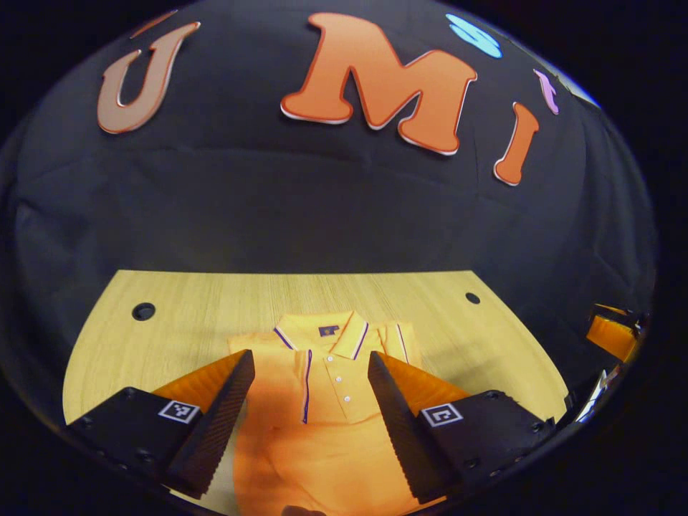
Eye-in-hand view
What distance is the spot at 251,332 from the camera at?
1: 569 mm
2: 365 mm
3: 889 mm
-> 2
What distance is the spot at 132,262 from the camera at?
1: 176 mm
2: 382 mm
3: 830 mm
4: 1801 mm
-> 2
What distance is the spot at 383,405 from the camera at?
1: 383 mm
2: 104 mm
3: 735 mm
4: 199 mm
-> 2
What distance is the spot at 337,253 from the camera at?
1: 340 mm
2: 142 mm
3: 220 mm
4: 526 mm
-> 4
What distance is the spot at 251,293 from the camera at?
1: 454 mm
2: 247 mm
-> 1
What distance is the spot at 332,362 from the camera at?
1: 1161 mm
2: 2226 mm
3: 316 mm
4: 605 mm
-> 3
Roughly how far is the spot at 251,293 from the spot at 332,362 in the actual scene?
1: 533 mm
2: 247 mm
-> 2
